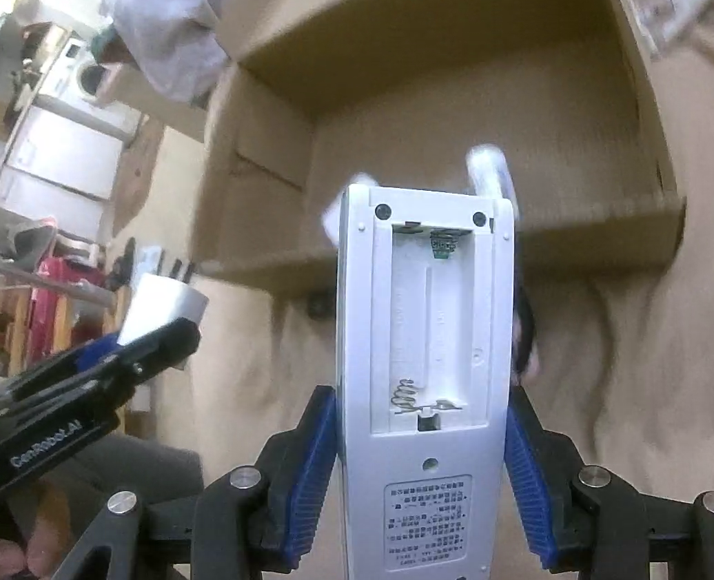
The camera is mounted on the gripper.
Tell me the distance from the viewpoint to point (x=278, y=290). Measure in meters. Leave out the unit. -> 0.31
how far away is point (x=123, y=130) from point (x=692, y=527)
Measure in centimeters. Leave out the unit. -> 315
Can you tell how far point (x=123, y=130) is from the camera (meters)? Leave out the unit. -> 2.45
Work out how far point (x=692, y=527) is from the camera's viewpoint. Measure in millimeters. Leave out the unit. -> 52
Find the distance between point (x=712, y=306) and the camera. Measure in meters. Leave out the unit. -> 0.16
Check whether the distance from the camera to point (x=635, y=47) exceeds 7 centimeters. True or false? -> true
